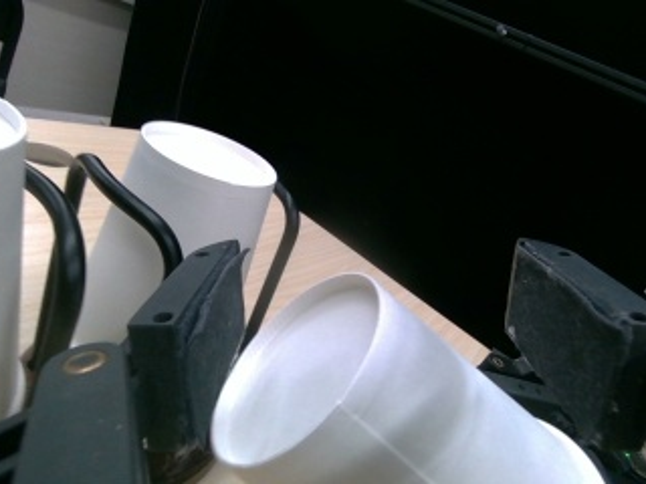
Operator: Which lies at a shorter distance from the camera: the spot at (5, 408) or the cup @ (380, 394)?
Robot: cup @ (380, 394)
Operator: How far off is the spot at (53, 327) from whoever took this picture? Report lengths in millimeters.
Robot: 116
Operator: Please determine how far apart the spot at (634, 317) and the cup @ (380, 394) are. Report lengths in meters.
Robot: 0.046
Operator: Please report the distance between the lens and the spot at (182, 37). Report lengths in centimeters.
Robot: 138.1
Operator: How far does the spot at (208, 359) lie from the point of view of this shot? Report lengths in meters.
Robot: 0.078
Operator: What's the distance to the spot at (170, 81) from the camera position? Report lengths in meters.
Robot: 1.436
